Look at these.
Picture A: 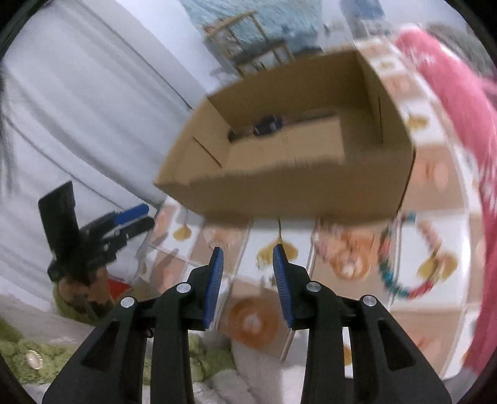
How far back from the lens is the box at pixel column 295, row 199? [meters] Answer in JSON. {"result_m": 0.189}
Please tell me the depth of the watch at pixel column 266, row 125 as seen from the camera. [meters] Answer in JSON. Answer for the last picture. {"result_m": 0.338}
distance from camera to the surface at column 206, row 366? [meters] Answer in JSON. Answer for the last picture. {"result_m": 0.192}
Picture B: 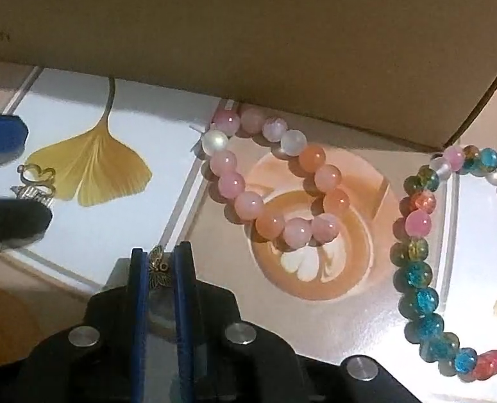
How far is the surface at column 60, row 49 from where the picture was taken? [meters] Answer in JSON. {"result_m": 0.151}
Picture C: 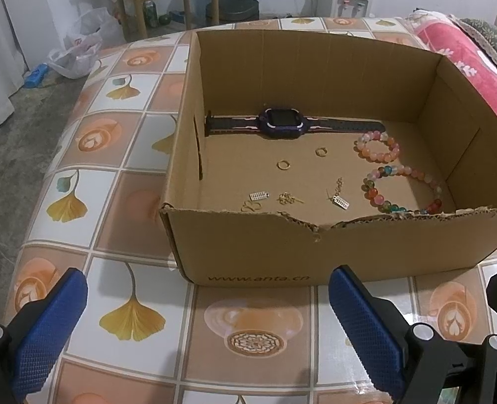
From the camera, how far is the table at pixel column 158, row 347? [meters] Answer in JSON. {"result_m": 0.210}
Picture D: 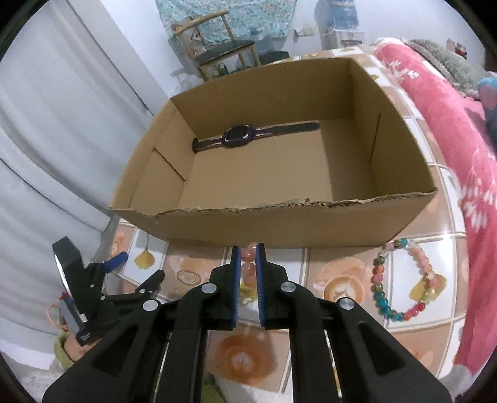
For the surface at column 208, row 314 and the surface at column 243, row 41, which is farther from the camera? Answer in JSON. {"result": "surface at column 243, row 41"}
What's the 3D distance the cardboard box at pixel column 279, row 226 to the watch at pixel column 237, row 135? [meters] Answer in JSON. {"result_m": 0.214}
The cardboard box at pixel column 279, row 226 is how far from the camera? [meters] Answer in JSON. {"result_m": 0.142}
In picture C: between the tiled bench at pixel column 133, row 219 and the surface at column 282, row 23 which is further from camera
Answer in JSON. {"result": "surface at column 282, row 23"}
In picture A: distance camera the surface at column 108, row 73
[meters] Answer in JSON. {"result_m": 0.906}
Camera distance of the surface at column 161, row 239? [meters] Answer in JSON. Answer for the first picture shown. {"result_m": 0.373}
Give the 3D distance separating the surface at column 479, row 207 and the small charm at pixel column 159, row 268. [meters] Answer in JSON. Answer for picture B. {"result_m": 0.129}
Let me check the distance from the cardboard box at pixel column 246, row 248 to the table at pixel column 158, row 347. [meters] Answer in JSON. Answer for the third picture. {"result_m": 0.113}
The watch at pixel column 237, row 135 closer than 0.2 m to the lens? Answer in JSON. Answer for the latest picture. {"result": false}
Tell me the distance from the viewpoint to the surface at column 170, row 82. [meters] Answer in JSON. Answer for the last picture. {"result_m": 1.354}
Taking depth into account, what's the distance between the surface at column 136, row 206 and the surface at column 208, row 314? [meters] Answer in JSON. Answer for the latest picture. {"result_m": 0.200}
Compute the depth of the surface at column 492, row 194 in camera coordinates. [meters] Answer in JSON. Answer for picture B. {"result_m": 0.147}
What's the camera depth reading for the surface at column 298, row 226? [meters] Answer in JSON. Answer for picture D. {"result_m": 0.137}
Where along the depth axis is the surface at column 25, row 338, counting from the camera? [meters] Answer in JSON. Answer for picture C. {"result_m": 0.057}
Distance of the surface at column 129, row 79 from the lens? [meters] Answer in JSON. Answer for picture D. {"result_m": 1.156}
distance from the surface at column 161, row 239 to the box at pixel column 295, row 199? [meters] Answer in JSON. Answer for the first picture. {"result_m": 0.303}
